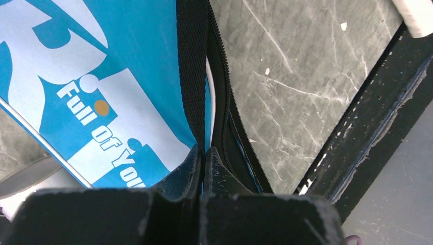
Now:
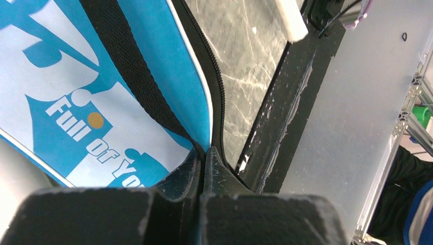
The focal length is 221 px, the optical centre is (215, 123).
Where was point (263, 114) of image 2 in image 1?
[339, 133]
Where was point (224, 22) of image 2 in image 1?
[300, 20]
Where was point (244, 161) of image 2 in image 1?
[305, 186]
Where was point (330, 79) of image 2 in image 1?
out of view
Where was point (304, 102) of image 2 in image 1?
[402, 119]
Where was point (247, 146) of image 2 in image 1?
[312, 170]
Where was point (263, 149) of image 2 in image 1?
[332, 173]
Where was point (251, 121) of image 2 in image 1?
[322, 142]
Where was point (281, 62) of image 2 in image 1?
[376, 67]
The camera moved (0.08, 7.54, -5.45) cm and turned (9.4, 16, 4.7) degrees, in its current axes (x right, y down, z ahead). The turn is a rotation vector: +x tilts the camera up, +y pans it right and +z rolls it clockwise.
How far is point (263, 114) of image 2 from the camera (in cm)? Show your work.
Match in image 1: (339, 133)
Lens distortion: small
With the camera's turn undone = (339, 133) rotated by (-9.4, -16, -4.7) degrees = (270, 160)
Parallax in y = 160 - 114 = 46 px
Pixels from centre = 160 - 123 = 37 px
Depth = (focal length × move down - pixels from centre × move ahead) / parallax = (221 × 7.54 - 37 × (-5.45)) / 46 = (1666.34 - (-201.65)) / 46 = 1867.99 / 46 = 40.6 cm
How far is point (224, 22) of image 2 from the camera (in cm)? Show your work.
Match in image 1: (300, 20)
Lens distortion: small
With the camera's turn undone = (300, 20) rotated by (-9.4, -16, -4.7) degrees = (225, 63)
Parallax in y = 63 - 22 = 41 px
Pixels from centre = 63 - 123 = -60 px
Depth = (focal length × move down - pixels from centre × move ahead) / parallax = (221 × 7.54 - (-60) × (-5.45)) / 41 = (1666.34 - 327) / 41 = 1339.34 / 41 = 32.7 cm
